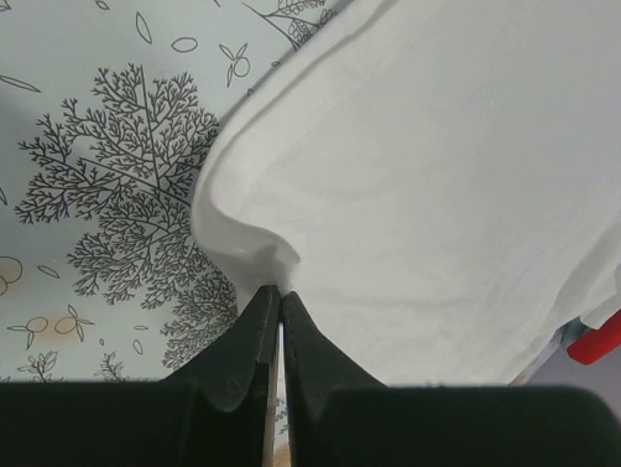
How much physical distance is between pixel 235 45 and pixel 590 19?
0.730 feet

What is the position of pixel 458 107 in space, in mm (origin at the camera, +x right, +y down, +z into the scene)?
(68, -58, 227)

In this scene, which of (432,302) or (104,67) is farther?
(432,302)

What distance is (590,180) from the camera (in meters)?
0.410

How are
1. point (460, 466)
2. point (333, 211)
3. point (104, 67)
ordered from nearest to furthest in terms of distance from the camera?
point (460, 466), point (104, 67), point (333, 211)

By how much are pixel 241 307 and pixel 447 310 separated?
0.210 meters

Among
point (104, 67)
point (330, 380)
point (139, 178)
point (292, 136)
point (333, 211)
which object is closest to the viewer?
point (330, 380)

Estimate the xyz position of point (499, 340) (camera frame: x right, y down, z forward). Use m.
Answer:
(0.187, 0.106, 0.490)

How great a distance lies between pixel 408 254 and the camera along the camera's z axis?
274mm

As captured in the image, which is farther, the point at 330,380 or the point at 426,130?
the point at 426,130

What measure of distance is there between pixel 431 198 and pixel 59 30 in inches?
7.64

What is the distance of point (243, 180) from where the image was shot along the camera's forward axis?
0.163 metres

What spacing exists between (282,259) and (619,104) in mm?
308

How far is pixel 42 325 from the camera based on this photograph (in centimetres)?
14.3

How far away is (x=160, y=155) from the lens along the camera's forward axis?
139 mm

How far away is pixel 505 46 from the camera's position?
225 mm

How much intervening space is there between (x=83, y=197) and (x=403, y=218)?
162 mm

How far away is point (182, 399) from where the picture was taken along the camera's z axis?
0.032m

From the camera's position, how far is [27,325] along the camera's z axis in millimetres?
140

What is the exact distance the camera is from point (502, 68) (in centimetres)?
23.4

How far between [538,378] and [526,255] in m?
0.590

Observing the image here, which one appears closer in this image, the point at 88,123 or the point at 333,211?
the point at 88,123

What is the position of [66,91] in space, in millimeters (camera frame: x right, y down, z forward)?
(-59, -34, 113)
